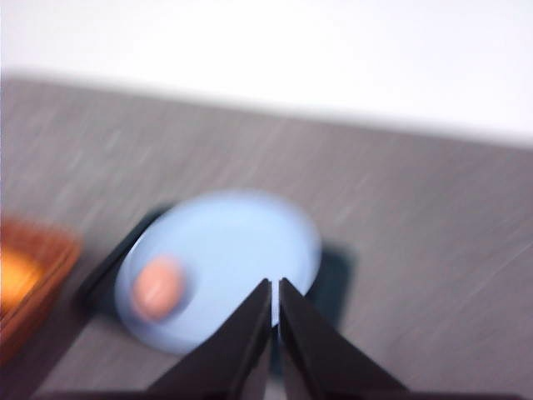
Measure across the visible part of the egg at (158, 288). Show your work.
Real size ~ 4.7 cm
Endpoints: (140, 270), (175, 305)
Size in pixels = sqrt((175 - 140)**2 + (305 - 270)**2) = 49 px
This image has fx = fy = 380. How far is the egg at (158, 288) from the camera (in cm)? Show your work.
Distance = focal length * real size / size in pixels = 380 * 4.7 / 49 = 36.4 cm
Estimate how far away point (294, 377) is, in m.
0.085
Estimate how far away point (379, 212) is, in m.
0.508
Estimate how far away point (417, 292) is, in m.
0.402
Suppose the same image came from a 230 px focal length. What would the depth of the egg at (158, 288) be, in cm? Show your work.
Distance = focal length * real size / size in pixels = 230 * 4.7 / 49 = 22.1 cm
